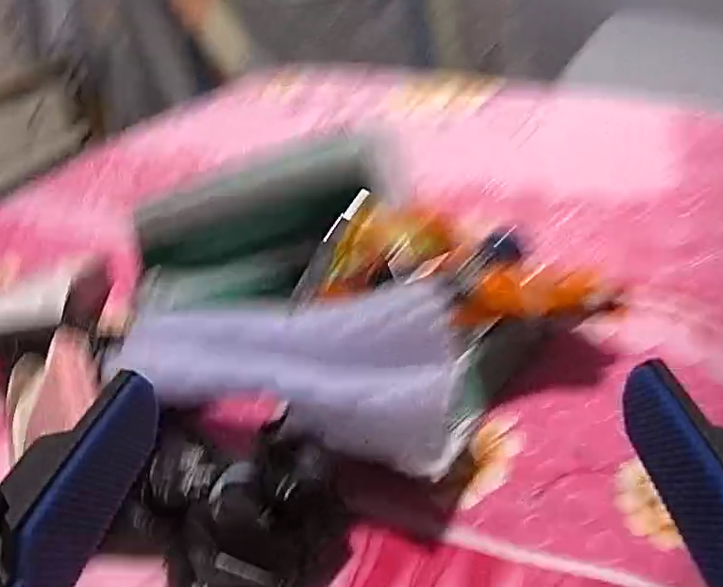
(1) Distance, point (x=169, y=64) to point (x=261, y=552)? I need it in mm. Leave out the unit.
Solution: 2157
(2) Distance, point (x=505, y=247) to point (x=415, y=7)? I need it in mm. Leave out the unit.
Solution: 1358
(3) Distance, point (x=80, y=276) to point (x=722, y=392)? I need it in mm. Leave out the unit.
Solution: 401
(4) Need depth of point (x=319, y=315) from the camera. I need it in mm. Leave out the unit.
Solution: 233
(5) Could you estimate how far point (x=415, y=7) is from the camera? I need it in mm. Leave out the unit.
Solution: 1481
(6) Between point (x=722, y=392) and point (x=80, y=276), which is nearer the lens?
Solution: point (x=722, y=392)
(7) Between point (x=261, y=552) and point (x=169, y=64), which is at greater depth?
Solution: point (x=169, y=64)
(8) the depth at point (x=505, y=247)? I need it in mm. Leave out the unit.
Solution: 364
